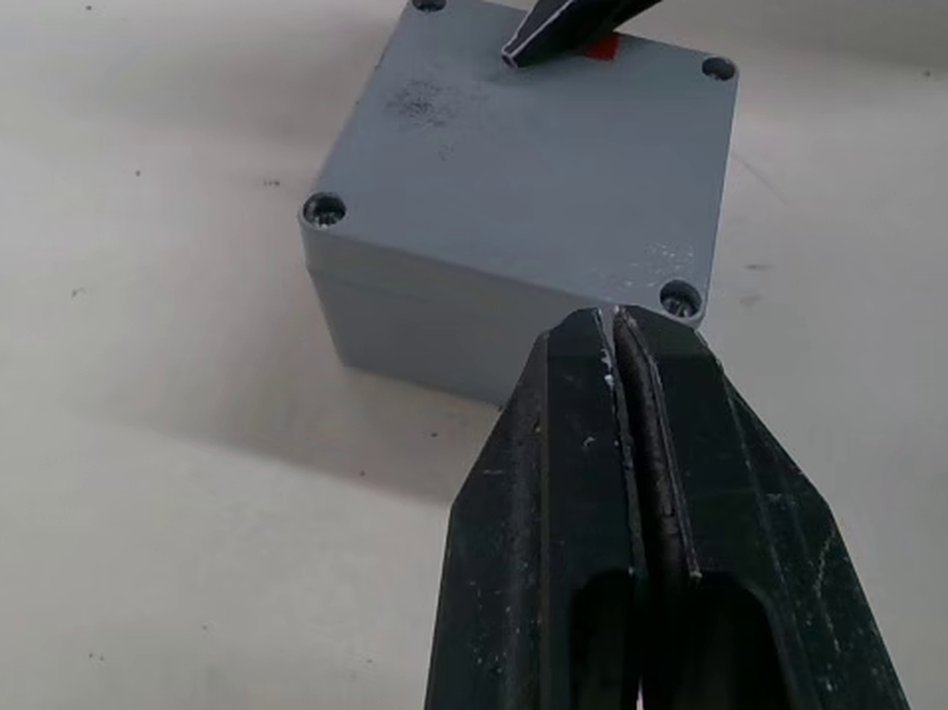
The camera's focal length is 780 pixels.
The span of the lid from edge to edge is 7.2 cm.
